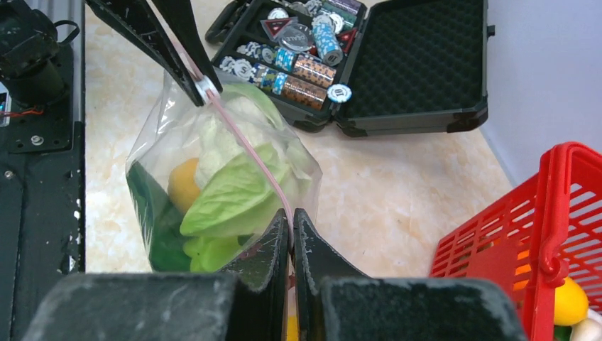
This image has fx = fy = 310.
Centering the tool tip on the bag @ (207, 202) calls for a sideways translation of 5 cm left.
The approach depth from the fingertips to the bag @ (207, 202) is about 3 cm.
